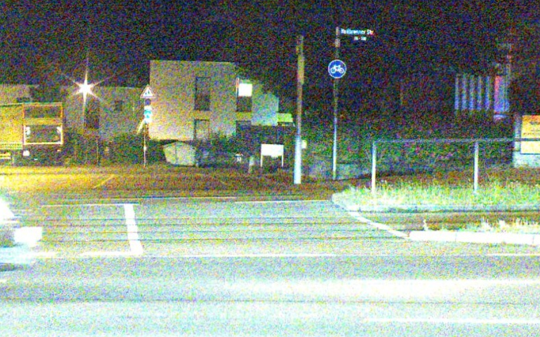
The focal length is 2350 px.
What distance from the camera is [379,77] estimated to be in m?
60.0

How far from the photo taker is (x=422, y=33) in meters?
58.1

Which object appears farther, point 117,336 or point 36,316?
point 36,316

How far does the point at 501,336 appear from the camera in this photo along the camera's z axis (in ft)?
53.1

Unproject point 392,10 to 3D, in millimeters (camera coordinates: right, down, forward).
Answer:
(3028, -3883, 58162)

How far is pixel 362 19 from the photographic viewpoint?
193 ft

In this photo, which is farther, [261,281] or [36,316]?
[261,281]

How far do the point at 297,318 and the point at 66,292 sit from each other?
8.85 ft

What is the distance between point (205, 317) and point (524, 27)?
154 ft

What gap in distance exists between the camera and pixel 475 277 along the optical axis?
68.1 feet

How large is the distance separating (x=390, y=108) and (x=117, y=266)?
45191 mm

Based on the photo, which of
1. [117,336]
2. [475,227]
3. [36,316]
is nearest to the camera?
[117,336]

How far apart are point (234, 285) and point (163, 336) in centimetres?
421

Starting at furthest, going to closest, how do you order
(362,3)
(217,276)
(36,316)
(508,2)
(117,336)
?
1. (362,3)
2. (508,2)
3. (217,276)
4. (36,316)
5. (117,336)

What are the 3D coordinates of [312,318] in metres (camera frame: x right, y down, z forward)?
(0.31, 1.10, 17.34)

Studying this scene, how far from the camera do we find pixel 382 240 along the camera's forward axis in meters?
26.4

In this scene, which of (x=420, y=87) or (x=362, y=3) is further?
(x=420, y=87)

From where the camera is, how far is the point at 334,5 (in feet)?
194

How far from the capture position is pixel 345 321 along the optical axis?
1704cm

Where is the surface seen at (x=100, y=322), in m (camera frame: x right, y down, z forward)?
(-1.21, 1.09, 16.82)

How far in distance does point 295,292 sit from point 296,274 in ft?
5.53

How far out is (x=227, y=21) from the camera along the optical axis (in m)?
79.1

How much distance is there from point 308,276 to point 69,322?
440cm
